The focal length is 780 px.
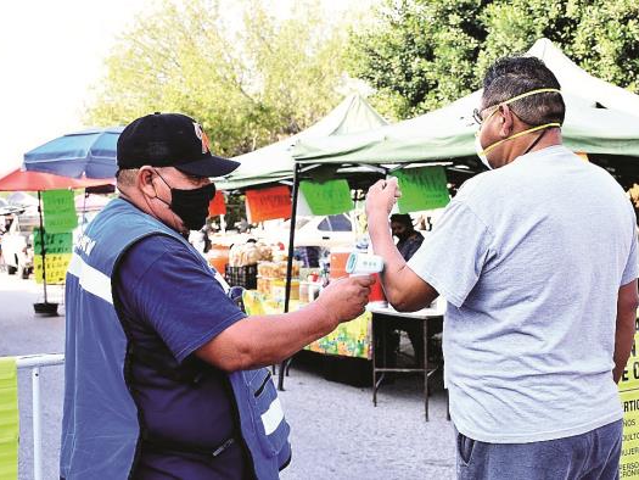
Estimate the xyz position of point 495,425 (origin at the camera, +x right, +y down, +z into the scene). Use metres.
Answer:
(0.48, 0.50, 2.09)

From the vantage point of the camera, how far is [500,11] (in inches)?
573

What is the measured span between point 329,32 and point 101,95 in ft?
33.5

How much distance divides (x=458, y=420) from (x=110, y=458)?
3.13 ft

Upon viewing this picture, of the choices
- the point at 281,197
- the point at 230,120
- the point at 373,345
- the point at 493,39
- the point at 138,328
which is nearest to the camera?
the point at 138,328

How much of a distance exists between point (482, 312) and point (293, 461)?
4.00 meters

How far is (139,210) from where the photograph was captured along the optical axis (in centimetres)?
211

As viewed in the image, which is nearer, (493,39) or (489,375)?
(489,375)

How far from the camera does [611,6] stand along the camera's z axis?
13.1 metres

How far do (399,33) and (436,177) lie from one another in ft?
32.2

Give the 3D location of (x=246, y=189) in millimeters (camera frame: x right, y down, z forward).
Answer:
(-1147, -795, 12326)

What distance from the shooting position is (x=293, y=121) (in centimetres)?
3270

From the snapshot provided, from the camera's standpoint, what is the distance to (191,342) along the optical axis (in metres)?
1.85

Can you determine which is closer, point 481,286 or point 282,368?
point 481,286

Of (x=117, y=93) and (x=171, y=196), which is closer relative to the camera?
(x=171, y=196)

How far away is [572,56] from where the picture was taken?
46.5ft

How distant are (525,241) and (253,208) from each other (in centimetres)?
987

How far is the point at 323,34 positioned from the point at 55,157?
23.0 meters

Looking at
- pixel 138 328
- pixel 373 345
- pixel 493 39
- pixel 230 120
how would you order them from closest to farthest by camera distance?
pixel 138 328 → pixel 373 345 → pixel 493 39 → pixel 230 120

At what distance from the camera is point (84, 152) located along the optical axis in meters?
10.7

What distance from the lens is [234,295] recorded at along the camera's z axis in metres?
2.38

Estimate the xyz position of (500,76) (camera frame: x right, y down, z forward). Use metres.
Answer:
(0.54, -0.49, 2.30)

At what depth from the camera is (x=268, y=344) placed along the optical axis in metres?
1.92
